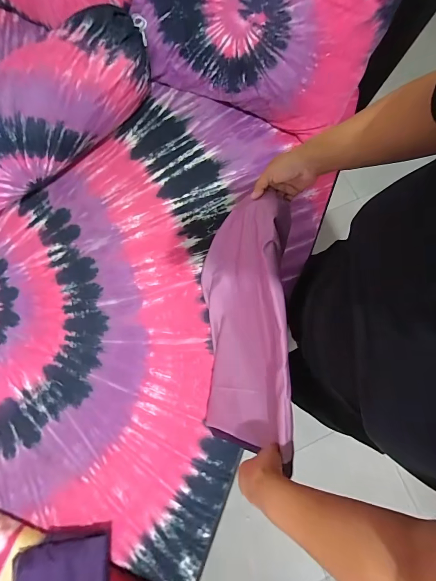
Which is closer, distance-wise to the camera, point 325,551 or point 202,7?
point 325,551

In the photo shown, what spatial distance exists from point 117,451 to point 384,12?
1.148 meters

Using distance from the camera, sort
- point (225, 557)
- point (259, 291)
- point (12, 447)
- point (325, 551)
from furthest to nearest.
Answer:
point (225, 557) > point (12, 447) > point (259, 291) > point (325, 551)

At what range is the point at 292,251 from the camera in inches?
31.58

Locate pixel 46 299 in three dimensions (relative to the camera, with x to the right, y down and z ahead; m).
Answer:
(-0.433, 0.018, 0.770)

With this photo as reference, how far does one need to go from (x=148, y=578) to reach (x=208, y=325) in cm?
53.5

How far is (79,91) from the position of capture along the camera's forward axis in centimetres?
66.5

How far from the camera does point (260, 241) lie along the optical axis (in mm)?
538

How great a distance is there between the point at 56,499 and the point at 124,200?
713 mm

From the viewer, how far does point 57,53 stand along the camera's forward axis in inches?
25.49

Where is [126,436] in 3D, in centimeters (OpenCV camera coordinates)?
(-21.1, 32.8, 72.7)

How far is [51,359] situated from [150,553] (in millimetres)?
475

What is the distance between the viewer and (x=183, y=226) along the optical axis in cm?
80.4

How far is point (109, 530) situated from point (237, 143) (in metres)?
0.987

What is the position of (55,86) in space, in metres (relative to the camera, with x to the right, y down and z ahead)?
(-0.365, -0.459, 0.652)

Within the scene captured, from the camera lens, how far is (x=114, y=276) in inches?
30.72

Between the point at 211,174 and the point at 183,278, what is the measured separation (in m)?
0.299

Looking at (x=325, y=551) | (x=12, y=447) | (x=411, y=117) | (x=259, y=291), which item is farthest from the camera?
(x=12, y=447)

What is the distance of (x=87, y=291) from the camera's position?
2.544 feet

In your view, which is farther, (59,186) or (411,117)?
(59,186)

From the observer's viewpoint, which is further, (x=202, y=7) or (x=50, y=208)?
(x=50, y=208)

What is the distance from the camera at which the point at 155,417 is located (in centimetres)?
73.5

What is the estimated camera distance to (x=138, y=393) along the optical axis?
2.440 ft
